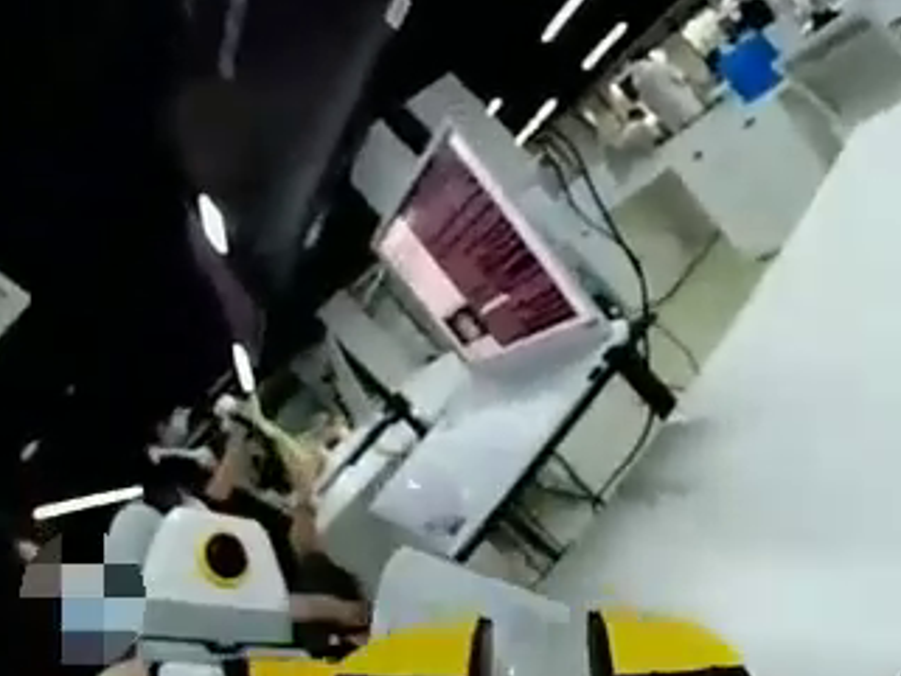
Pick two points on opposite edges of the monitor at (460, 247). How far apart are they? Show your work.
True size ≈ 22.1 cm
Endpoints: (410, 185), (537, 343)
Apparent size = √((537 − 410)² + (343 − 185)²) = 203 px
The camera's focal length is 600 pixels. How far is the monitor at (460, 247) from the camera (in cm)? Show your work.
Depth = focal length × true size / apparent size = 600 × 22.1 / 203 = 65.3 cm
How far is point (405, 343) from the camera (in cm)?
538.7
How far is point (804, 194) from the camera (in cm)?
246.3
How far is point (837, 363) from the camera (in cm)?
47.2
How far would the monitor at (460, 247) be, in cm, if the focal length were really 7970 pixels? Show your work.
Depth = focal length × true size / apparent size = 7970 × 22.1 / 203 = 867.7 cm
